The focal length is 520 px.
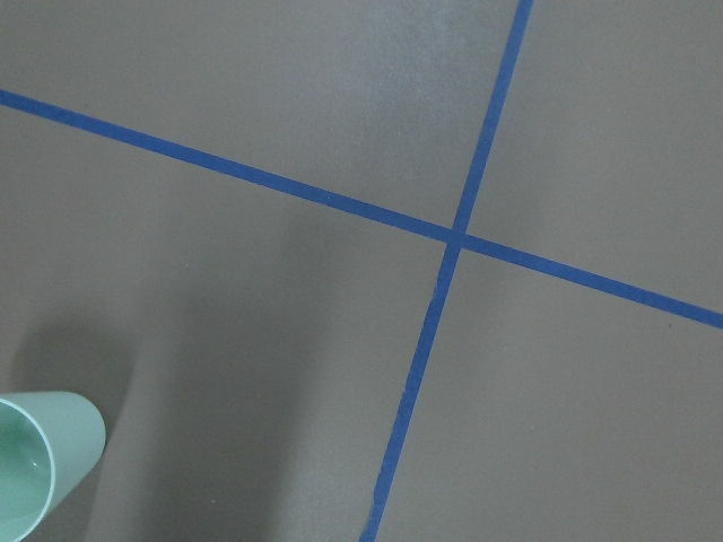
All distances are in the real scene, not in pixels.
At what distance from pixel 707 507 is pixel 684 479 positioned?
0.083 ft

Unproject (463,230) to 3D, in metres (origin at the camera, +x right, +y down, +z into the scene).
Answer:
(0.070, -0.026, 0.360)

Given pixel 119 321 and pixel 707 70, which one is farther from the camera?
pixel 707 70

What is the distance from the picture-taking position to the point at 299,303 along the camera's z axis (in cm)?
35.1

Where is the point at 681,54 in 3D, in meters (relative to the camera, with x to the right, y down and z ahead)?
(0.232, -0.156, 0.376)

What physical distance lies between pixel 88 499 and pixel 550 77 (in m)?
0.422

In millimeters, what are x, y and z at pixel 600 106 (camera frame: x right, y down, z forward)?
(170, -116, 370)

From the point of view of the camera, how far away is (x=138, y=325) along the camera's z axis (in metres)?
0.344

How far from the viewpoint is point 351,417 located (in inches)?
13.64

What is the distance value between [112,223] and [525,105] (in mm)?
296

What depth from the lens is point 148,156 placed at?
353 millimetres

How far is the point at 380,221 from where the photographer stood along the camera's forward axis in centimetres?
35.7

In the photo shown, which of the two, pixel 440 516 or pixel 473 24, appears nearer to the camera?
pixel 440 516

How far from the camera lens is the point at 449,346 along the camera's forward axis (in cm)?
35.3

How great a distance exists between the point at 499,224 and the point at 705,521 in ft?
0.806

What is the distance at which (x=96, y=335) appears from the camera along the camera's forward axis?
0.342 meters

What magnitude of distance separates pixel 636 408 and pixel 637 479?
0.156 feet

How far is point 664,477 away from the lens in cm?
35.3

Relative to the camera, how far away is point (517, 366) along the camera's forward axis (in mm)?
354

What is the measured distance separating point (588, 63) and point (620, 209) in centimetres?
10.7

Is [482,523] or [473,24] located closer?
[482,523]
